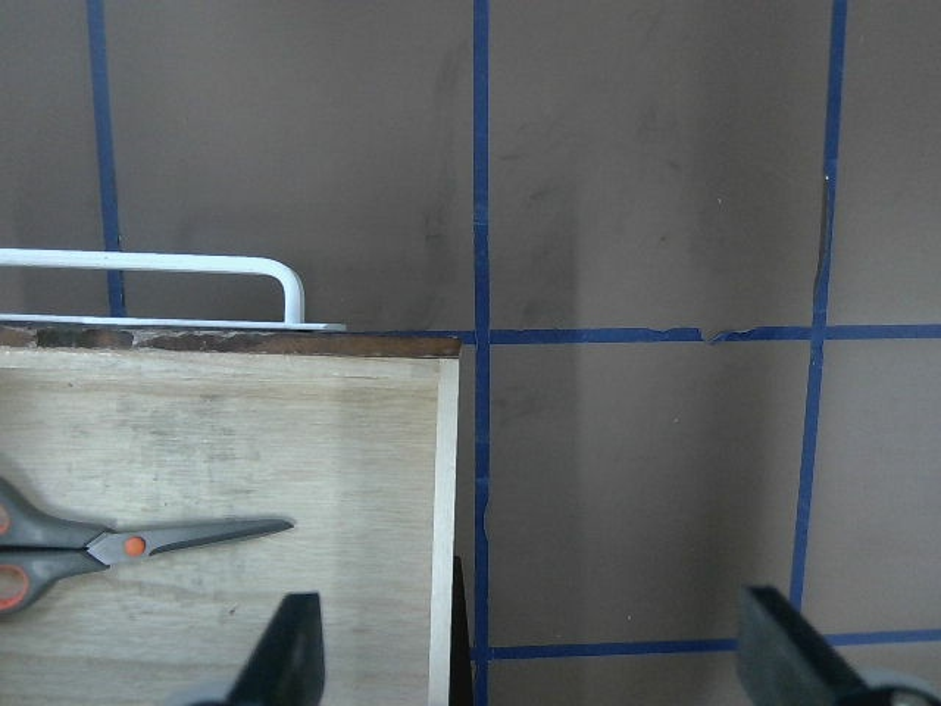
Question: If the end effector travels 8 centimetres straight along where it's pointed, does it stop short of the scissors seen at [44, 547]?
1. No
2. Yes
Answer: 2

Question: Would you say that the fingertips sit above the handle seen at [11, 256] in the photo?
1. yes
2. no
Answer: 2

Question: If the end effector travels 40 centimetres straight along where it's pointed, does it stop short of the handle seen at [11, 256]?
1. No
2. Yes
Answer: 1

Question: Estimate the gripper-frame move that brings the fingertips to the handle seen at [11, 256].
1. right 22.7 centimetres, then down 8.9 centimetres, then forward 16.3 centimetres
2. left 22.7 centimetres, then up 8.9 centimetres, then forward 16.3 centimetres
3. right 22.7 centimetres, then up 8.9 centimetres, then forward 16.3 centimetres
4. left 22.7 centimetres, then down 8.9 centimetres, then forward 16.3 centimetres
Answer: 2

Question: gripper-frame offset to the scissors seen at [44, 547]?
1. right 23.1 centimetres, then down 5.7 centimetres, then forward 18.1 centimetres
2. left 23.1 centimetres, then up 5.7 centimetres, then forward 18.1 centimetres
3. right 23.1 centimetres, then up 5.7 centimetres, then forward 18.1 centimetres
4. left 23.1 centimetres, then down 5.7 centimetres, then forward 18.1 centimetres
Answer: 4

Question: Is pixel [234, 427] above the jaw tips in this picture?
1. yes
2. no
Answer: 1

